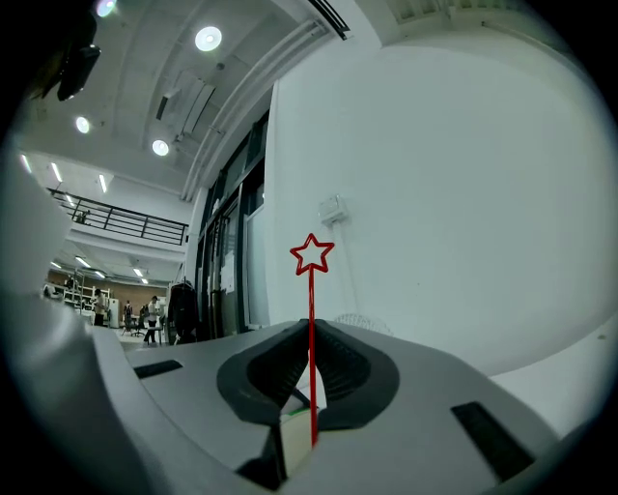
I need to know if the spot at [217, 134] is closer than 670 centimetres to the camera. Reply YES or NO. YES
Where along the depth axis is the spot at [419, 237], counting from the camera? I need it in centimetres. 30.8 centimetres, roughly.
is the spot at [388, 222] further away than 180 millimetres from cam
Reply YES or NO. YES
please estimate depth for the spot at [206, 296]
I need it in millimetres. It's 2324 millimetres away.
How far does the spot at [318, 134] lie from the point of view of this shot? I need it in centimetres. Roughly 62.9 centimetres from the viewpoint.
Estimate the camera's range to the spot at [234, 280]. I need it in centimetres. The camera is 141.4 centimetres from the spot at [234, 280].
